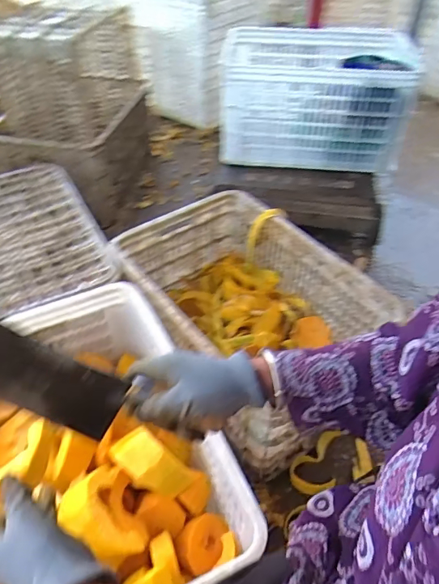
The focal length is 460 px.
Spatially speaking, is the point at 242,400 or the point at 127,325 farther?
the point at 127,325

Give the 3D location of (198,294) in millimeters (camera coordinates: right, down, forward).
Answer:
(-50, 7, 1116)

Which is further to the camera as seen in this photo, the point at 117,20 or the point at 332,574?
the point at 117,20

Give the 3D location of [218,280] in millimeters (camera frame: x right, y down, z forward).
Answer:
(-3, -31, 1211)

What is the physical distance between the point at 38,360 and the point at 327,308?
0.73 metres

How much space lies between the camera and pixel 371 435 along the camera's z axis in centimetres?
47.4

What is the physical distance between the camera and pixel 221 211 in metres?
1.12

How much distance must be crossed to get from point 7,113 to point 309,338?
3.316 ft

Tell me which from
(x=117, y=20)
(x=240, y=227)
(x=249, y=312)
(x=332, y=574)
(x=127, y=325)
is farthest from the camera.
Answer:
(x=117, y=20)

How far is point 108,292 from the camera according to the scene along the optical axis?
2.795ft

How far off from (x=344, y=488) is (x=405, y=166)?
4.961 feet

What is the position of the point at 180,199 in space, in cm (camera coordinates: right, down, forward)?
(-13.2, -31.1, 155.9)

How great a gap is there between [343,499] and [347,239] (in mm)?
993

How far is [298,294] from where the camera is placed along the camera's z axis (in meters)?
1.08

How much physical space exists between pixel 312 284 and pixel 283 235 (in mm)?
127

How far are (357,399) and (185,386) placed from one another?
0.17m

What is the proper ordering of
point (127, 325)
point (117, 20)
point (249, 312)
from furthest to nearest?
point (117, 20) → point (249, 312) → point (127, 325)

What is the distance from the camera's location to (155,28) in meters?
1.66

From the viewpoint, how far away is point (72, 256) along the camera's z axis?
939 mm

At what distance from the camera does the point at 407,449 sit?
337mm

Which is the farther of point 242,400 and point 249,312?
point 249,312

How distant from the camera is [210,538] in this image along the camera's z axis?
0.69 m

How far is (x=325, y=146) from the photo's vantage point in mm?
1354
